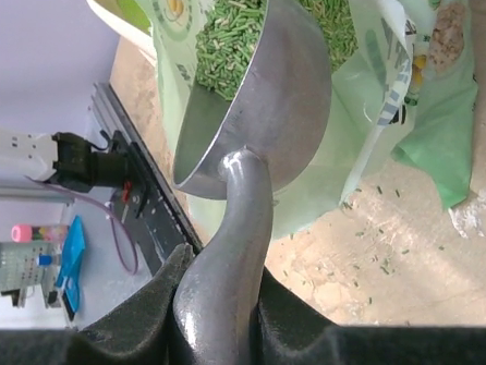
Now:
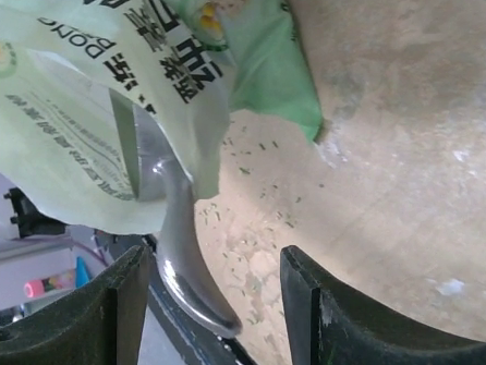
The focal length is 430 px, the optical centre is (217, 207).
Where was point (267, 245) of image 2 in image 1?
[346, 280]
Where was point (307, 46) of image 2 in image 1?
[478, 119]
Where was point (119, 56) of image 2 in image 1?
moved
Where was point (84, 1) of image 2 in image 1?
moved
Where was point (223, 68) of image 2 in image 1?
[407, 117]
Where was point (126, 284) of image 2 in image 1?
on the gripper
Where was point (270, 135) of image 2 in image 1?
[395, 183]
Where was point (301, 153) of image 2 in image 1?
[428, 211]
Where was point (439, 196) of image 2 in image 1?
out of view
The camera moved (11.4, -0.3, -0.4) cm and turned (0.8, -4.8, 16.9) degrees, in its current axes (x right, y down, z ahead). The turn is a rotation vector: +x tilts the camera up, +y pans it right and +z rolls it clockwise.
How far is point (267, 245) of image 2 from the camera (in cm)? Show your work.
Same point in image 1: (346, 280)
Lens distortion: small
Corrected for the turn = (346, 280) rotated by (-0.8, 4.8, -16.9) degrees = (403, 241)
Disparity in x = 403 - 267 = 136 px
Pixels from centre = 403 - 217 = 186 px
Depth = (focal length · move right - pixels from centre · move ahead) / disparity = (430 · 11.4 - 186 · (-0.4)) / 136 = (4902 - (-74.4)) / 136 = 4976.4 / 136 = 36.6 cm
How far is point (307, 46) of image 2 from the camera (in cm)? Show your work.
Same point in image 1: (478, 119)
Lens distortion: small
Corrected for the turn = (478, 119) rotated by (-0.8, 4.8, -16.9) degrees = (489, 40)
Disparity in x = 489 - 307 = 182 px
Pixels from centre = 489 - 217 = 272 px
Depth = (focal length · move right - pixels from centre · move ahead) / disparity = (430 · 11.4 - 272 · (-0.4)) / 182 = (4902 - (-108.8)) / 182 = 5010.8 / 182 = 27.5 cm
